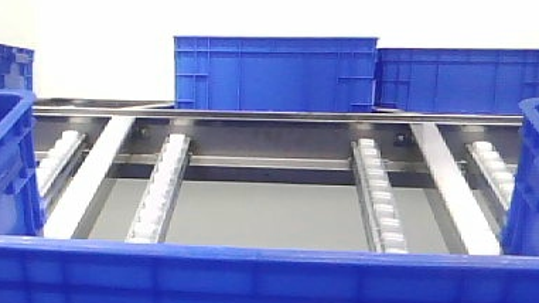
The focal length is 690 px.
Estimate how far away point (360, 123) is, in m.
1.112
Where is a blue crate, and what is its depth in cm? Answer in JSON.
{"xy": [224, 72], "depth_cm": 147.7}
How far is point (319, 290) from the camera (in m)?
0.472
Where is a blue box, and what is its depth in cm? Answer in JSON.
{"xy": [419, 79], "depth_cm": 177.4}
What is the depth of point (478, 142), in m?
1.084
